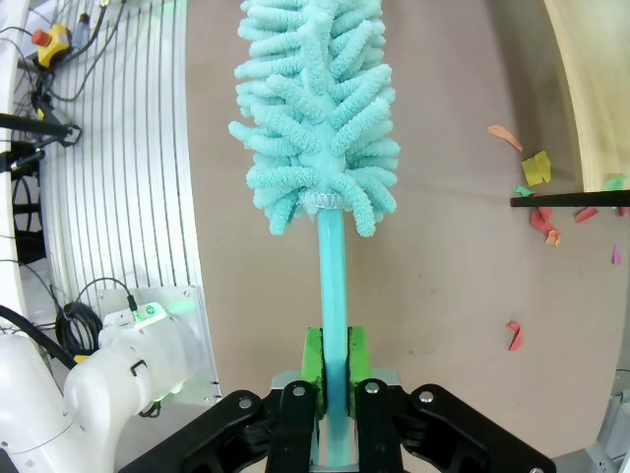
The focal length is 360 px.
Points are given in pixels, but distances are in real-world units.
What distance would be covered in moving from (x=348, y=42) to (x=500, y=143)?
0.34 meters

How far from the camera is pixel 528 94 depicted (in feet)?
1.18

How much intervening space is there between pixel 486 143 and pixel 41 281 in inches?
35.70

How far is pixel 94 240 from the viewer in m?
0.63

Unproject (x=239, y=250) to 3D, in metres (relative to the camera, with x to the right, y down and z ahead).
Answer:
(-0.094, 0.009, 0.438)

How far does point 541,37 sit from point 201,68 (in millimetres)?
462

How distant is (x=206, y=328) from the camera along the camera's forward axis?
1.986ft

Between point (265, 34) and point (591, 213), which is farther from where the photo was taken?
point (591, 213)

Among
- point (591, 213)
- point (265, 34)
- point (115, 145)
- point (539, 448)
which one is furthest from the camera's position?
point (115, 145)

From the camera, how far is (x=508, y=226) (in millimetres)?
382

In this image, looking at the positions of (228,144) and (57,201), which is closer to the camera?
(228,144)

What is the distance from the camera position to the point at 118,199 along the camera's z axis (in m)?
0.61

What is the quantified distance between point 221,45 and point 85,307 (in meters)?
0.60

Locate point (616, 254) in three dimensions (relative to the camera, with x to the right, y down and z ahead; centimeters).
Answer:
(41.2, 1.5, 35.7)

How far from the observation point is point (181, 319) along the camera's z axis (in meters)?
0.61

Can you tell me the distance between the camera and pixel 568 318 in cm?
37.9

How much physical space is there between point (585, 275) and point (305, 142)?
1.467ft

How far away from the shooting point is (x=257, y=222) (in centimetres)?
43.0

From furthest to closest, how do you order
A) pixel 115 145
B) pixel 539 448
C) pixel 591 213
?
pixel 115 145 → pixel 539 448 → pixel 591 213

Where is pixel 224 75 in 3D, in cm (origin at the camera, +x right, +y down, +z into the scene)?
(-11.7, -21.9, 41.5)

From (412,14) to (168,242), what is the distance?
0.54 metres

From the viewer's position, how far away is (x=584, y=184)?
0.22 meters

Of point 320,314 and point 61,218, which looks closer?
point 320,314
